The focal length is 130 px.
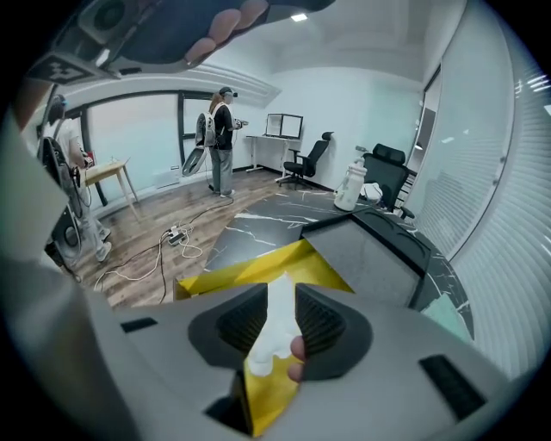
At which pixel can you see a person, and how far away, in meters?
(220,142), 1.435 meters

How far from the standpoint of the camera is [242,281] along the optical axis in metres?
0.203

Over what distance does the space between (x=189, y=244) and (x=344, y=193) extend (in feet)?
4.449

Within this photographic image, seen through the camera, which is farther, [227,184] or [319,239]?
[227,184]

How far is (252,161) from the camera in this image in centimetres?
322.1

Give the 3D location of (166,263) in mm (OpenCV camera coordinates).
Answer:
(-978, 390, 888)

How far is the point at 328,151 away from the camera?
7.500 ft

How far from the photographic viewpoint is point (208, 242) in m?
1.194

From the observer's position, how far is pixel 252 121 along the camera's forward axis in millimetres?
2706

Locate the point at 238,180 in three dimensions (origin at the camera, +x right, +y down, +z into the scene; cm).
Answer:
(-84.5, -82.5, 261.9)

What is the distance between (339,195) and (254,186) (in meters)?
2.215

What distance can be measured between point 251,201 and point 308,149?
1.693 meters

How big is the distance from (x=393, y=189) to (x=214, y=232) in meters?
1.946

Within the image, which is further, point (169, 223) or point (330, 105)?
point (330, 105)

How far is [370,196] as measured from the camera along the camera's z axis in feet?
3.370

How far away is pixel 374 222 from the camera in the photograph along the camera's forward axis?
0.866ft

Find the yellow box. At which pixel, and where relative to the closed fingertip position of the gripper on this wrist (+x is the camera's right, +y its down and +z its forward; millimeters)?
[258, 270], offset (-28, 34, 107)

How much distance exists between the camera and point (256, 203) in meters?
0.428

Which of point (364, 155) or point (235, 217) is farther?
point (364, 155)
